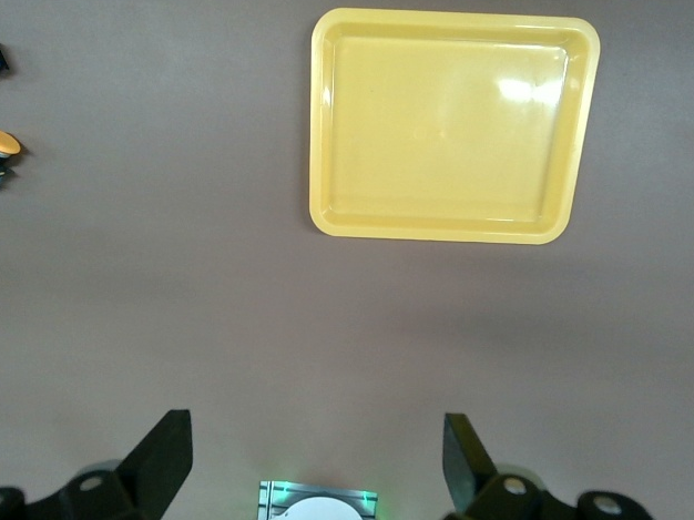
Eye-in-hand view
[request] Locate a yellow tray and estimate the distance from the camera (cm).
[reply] x=453, y=125, 54.3 cm
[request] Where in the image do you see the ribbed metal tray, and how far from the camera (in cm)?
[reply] I don't see a ribbed metal tray.
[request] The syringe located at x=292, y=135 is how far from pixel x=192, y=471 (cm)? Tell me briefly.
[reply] I don't see the syringe anywhere in the frame.
